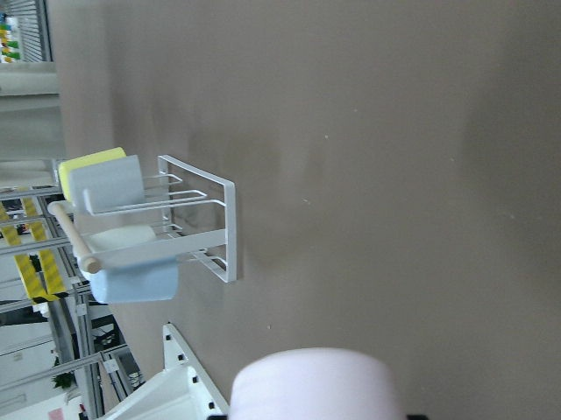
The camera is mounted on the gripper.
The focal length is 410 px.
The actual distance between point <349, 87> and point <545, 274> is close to 18.4 centimeters.
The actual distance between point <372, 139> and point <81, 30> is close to 102.6 centimeters.
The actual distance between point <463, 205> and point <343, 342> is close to 17.9 centimeters.
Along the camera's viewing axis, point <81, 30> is 104.0 centimeters out.
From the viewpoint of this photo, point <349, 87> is 31.3 centimeters away.
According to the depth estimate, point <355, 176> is 32.2 centimeters from the camera.
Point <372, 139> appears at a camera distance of 30.2 centimeters.
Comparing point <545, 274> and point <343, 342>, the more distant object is point <343, 342>.
